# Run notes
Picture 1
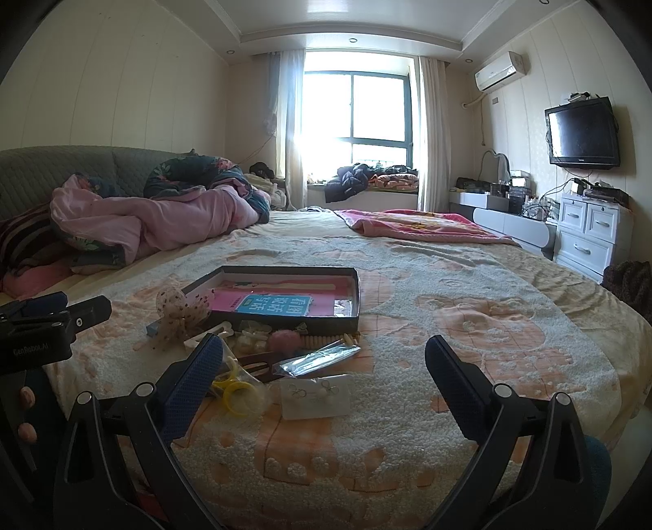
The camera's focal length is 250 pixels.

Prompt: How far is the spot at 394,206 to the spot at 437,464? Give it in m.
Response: 3.039

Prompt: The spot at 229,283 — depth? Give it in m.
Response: 0.531

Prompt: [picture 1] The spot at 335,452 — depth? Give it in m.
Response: 0.165

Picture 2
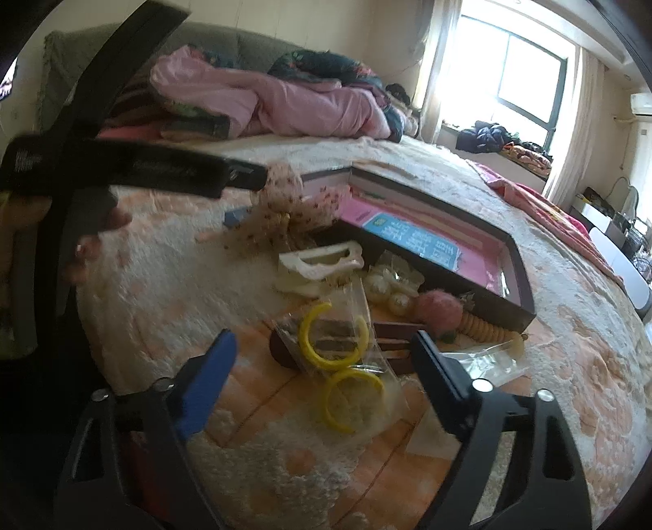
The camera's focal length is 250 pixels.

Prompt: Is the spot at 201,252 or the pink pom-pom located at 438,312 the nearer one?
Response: pink pom-pom located at 438,312

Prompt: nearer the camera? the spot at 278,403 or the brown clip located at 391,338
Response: spot at 278,403

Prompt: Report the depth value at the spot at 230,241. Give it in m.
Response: 0.197

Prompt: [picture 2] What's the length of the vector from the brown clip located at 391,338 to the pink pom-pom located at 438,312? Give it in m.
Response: 0.041

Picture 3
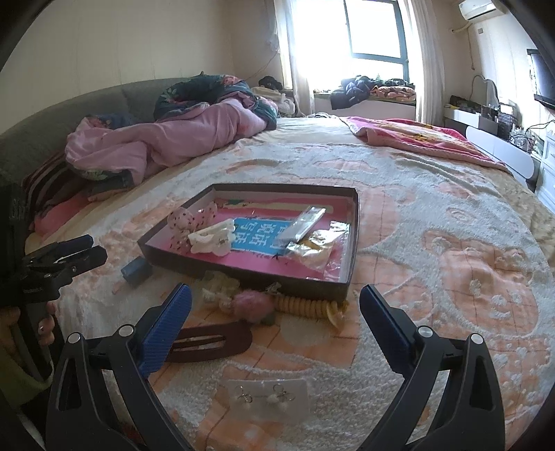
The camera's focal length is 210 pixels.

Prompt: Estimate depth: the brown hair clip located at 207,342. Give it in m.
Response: 0.174

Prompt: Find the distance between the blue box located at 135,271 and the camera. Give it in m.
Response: 0.243

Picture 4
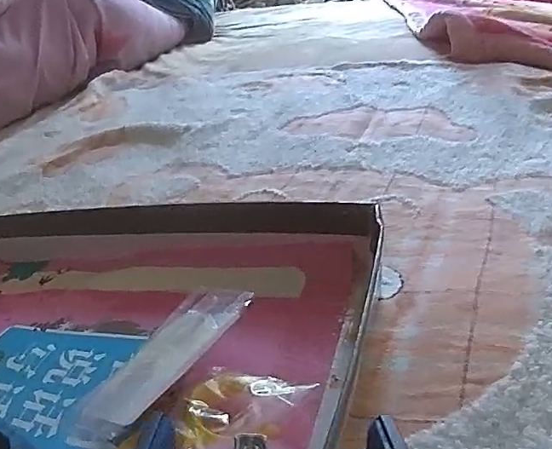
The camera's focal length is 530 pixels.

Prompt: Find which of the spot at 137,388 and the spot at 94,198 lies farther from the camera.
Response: spot at 94,198

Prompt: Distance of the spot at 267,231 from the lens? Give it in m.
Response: 0.283

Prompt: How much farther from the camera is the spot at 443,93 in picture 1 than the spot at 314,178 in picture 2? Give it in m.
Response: 1.997

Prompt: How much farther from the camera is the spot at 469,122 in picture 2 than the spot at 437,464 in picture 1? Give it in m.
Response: 2.139

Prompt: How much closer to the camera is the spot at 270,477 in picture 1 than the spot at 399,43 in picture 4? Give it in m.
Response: 0.663

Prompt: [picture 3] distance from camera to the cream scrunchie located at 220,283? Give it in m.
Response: 0.215

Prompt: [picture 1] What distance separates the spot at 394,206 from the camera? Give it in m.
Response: 2.930

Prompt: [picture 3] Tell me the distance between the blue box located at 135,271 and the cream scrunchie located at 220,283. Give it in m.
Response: 0.137

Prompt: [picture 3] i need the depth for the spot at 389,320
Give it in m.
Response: 0.074

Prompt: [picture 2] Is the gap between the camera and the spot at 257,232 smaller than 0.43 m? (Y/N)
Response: Y.

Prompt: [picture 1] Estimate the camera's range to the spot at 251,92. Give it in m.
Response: 2.602

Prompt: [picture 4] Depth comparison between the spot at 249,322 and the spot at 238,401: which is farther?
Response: spot at 249,322

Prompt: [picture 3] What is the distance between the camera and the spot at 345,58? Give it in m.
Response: 2.323

